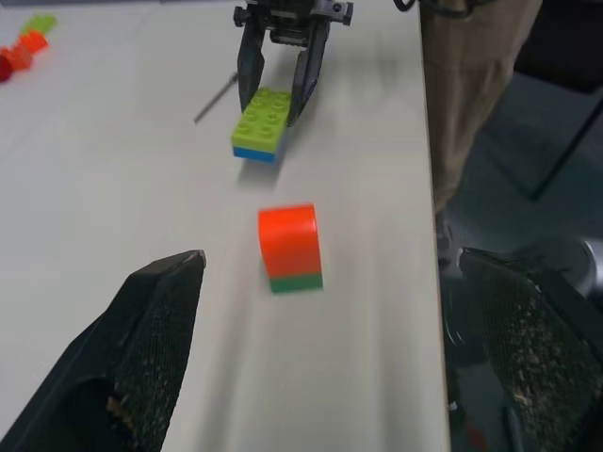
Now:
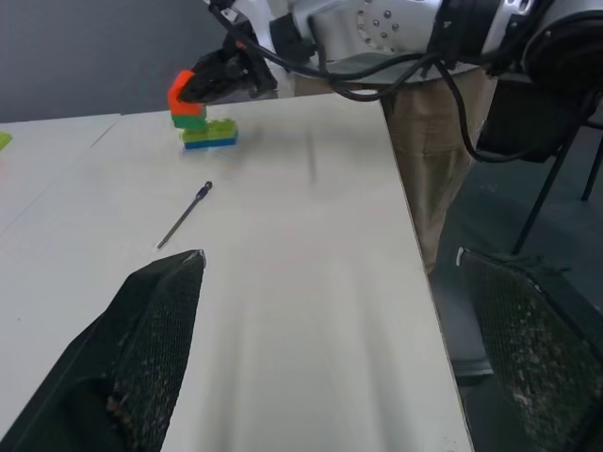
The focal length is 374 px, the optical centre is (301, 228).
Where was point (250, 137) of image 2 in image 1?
hidden
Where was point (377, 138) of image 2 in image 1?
[409, 34]
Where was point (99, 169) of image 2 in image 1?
[139, 52]
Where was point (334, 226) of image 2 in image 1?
[356, 109]
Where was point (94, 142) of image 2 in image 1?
[133, 27]
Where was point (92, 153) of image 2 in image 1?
[132, 37]
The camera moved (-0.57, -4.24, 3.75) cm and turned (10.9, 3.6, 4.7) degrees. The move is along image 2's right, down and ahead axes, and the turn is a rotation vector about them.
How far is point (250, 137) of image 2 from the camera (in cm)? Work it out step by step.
Match in image 1: hidden, so can't triangulate
Estimated depth: about 45.1 cm
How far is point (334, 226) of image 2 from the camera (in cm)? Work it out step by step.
Match in image 1: (356, 109)
Lens distortion: small
Corrected for the turn = (356, 109) rotated by (-10.9, -3.6, -4.7) degrees = (324, 181)
Shift in y = 181 - 226 = -45 px
Pixels from centre = 181 - 228 = -47 px
Depth = (focal length * move down - pixels from centre * move ahead) / shift = (374 * (-4.24) - (-47) * 3.75) / (-45) = (-1585.76 - (-176.25)) / (-45) = -1409.51 / (-45) = 31.3 cm
